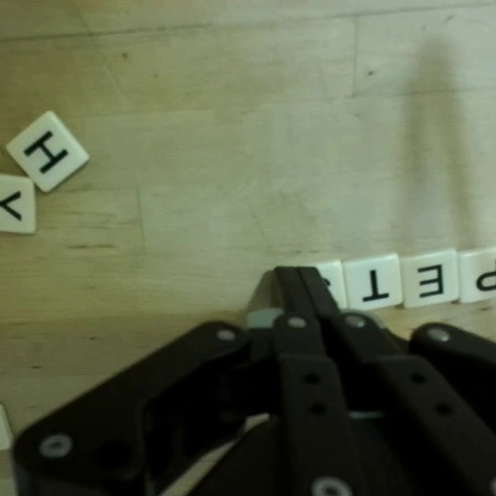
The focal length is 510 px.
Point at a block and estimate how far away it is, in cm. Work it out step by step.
Location: (47, 150)
Endpoints: (27, 127), (67, 176)
Size in pixels = sqrt((67 - 27)^2 + (176 - 127)^2) = 63 px
Physical size: about 1.9 cm
Depth = focal length * physical size / size in pixels = 510 * 1.9 / 63 = 15.4 cm
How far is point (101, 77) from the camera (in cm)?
15.3
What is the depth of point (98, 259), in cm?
17.3
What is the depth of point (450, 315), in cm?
17.9
